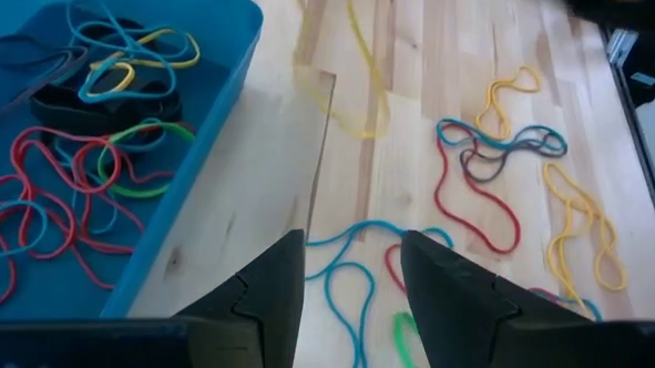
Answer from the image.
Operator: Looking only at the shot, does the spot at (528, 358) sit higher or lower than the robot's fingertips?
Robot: In the shot, the spot at (528, 358) appears lower than the robot's fingertips.
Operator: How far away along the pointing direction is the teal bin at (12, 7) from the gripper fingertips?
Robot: The fingertips would come level with the teal bin at (12, 7) after a forward move of 0.192 m.
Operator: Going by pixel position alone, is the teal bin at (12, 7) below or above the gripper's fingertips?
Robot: The teal bin at (12, 7) appears above the gripper's fingertips in the camera image.
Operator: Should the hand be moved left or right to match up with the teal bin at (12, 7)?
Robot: In the photo, the teal bin at (12, 7) is found to the left of the gripper.
